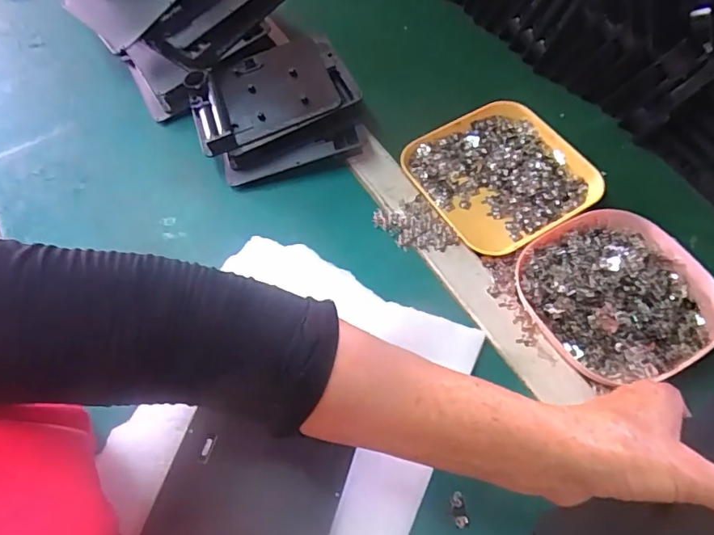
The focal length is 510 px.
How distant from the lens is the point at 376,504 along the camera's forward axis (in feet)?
1.062

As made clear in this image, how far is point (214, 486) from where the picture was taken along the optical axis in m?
0.335

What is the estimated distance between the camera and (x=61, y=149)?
0.509 meters

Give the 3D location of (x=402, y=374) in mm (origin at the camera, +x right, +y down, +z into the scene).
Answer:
(22, 53, 253)

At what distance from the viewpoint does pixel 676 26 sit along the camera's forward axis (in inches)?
15.87

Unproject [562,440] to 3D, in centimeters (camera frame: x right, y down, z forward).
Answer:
(9.7, 8.1, 24.1)

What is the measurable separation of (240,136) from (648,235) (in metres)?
0.360

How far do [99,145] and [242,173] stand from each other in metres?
0.158

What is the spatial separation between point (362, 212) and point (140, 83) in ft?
0.924

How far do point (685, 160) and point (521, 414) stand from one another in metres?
0.347

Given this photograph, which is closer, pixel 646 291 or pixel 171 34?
pixel 646 291

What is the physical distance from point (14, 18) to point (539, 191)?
650mm

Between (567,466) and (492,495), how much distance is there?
104 millimetres

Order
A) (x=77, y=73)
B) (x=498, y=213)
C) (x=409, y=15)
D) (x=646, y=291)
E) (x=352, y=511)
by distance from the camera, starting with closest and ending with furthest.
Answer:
(x=352, y=511) → (x=646, y=291) → (x=498, y=213) → (x=77, y=73) → (x=409, y=15)

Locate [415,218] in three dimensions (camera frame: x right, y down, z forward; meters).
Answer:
(0.050, -0.042, 0.439)

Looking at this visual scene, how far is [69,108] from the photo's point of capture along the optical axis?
20.94 inches

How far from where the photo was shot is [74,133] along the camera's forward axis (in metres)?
0.518

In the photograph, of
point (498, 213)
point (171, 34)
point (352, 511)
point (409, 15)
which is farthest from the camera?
point (409, 15)

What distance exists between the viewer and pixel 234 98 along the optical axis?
1.608 feet

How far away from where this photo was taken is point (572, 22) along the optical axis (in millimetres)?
481

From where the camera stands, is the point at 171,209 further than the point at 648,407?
Yes

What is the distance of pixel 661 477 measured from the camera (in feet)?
0.782

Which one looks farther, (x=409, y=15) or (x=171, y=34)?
(x=409, y=15)
